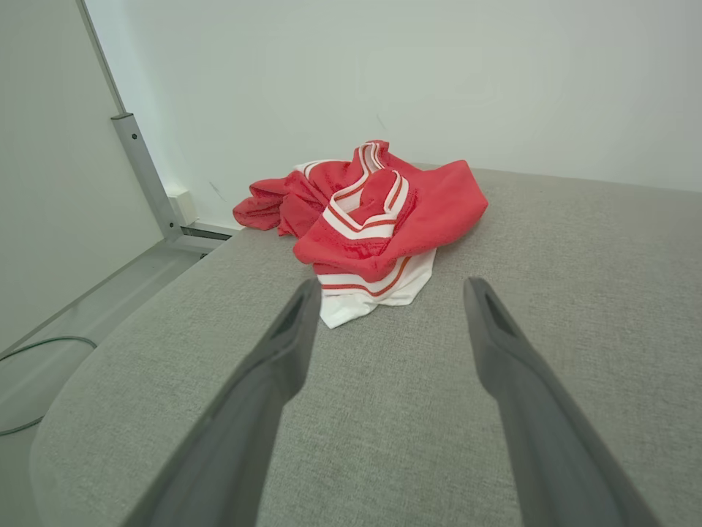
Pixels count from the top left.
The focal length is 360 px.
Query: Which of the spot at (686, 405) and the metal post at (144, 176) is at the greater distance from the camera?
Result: The metal post at (144, 176)
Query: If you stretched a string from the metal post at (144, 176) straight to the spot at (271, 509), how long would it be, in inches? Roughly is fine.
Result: 34 inches
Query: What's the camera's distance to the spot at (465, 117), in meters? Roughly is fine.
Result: 0.60 meters
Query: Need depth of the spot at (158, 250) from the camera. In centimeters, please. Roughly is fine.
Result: 97 centimeters
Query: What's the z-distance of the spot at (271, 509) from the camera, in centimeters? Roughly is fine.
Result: 17 centimeters
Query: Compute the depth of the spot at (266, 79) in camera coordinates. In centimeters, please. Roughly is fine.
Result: 72 centimeters
